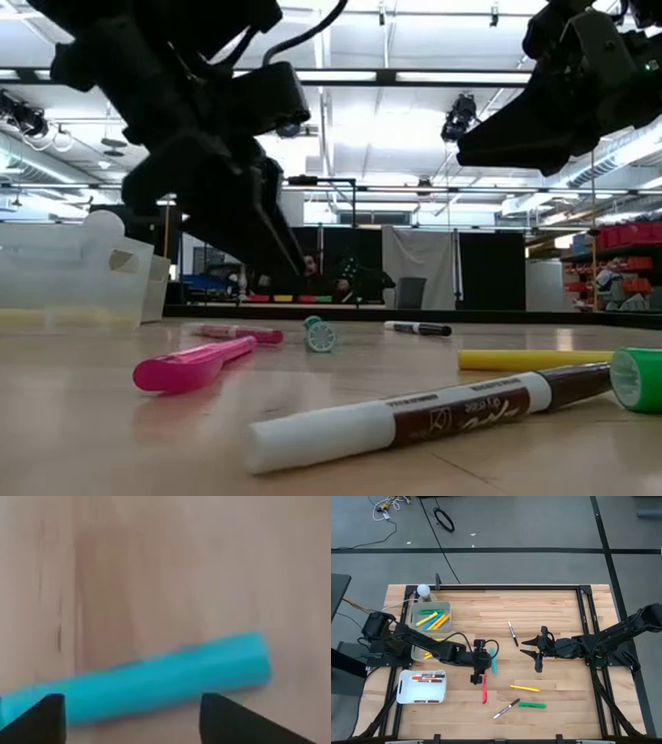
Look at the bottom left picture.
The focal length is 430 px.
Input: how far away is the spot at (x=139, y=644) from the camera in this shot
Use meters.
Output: 0.166
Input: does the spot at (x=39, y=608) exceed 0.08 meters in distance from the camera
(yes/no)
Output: Yes
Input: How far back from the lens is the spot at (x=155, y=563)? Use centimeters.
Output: 17.8
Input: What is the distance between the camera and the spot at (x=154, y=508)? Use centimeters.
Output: 18.6
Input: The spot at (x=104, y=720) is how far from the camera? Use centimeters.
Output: 15.7
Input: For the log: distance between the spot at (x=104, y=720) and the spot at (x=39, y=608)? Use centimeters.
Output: 5.5
